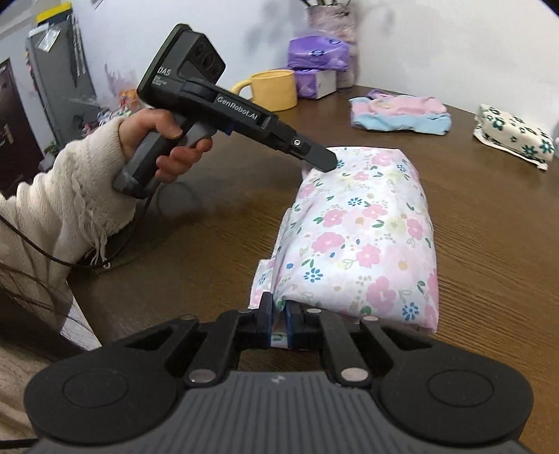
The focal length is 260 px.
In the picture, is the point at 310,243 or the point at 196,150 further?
the point at 196,150

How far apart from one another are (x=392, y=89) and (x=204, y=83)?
0.649m

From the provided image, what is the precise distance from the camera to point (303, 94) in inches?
20.89

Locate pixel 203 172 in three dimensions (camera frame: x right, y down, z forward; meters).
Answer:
(-0.106, -0.089, 0.348)

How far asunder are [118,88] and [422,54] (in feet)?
6.361

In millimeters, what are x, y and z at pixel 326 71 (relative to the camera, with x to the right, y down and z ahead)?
(110, -380, 509)

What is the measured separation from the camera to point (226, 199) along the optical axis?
11.56 inches

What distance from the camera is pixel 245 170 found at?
0.336m

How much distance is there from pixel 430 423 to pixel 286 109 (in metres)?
0.555

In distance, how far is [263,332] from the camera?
92 millimetres

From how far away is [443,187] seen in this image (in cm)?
27.0

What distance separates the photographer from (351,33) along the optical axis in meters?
0.501

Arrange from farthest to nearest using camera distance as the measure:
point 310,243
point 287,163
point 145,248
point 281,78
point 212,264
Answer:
point 281,78 → point 287,163 → point 145,248 → point 212,264 → point 310,243

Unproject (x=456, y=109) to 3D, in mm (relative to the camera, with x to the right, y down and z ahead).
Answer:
(448, -321, 490)

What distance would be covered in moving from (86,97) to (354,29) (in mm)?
2594

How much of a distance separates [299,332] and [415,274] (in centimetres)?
7.4

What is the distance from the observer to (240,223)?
0.858 feet

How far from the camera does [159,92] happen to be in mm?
186

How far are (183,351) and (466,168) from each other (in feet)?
1.306

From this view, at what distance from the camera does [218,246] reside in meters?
0.244

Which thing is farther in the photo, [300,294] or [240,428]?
[300,294]

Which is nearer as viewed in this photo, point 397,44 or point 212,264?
point 212,264

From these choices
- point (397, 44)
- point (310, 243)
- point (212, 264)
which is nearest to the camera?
point (310, 243)
